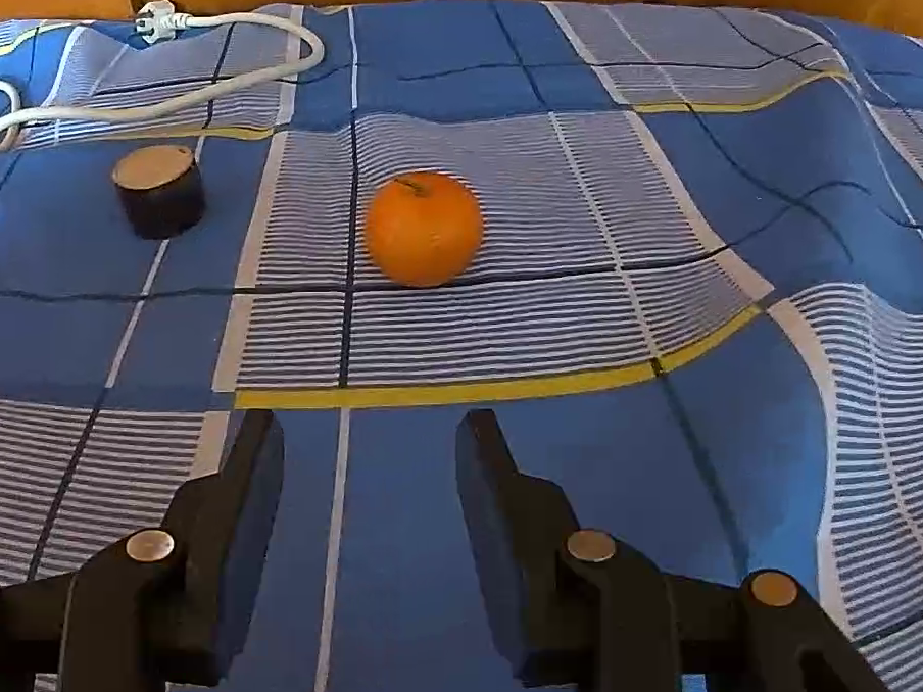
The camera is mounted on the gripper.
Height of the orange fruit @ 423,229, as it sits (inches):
1.2
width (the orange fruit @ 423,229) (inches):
1.5
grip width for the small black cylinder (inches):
1.3
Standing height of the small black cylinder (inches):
0.9
